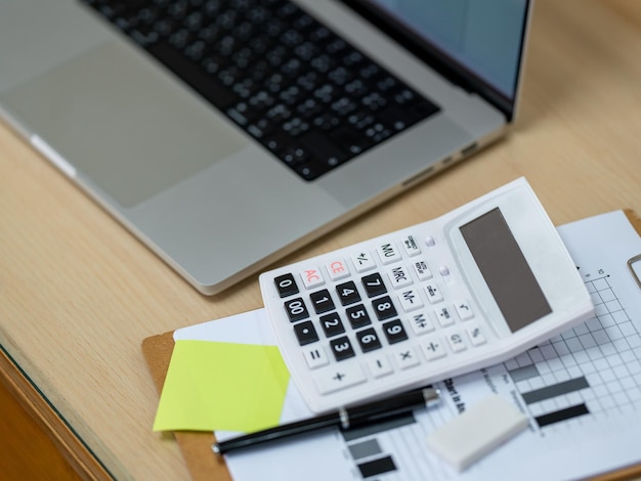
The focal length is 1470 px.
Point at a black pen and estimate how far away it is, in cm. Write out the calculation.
Position in the image: (337, 419)
Edges: (212, 447), (437, 394)
Span in the image = √((437 − 212)² + (447 − 394)²) = 231 px
True span ≈ 13.3 cm
Depth = focal length × true span / span in the image = 1470 × 13.3 / 231 = 84.6 cm
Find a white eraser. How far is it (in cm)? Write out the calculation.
Position in the image: (477, 432)
Edges: (435, 452), (518, 410)
Span in the image = √((518 − 435)² + (452 − 410)²) = 93 px
True span ≈ 5.3 cm
Depth = focal length × true span / span in the image = 1470 × 5.3 / 93 = 83.8 cm
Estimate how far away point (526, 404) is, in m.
0.851
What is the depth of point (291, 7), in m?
1.119
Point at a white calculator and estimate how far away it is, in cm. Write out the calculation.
Position in the image: (426, 301)
Edges: (279, 344), (567, 255)
Span in the image = √((567 − 279)² + (344 − 255)²) = 301 px
True span ≈ 18.0 cm
Depth = focal length × true span / span in the image = 1470 × 18.0 / 301 = 87.9 cm
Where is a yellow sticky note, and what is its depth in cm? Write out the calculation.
Position in the image: (222, 387)
Edges: (161, 395), (289, 378)
Span in the image = √((289 − 161)² + (395 − 378)²) = 129 px
True span ≈ 7.7 cm
Depth = focal length × true span / span in the image = 1470 × 7.7 / 129 = 87.7 cm
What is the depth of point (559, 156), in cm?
102.3
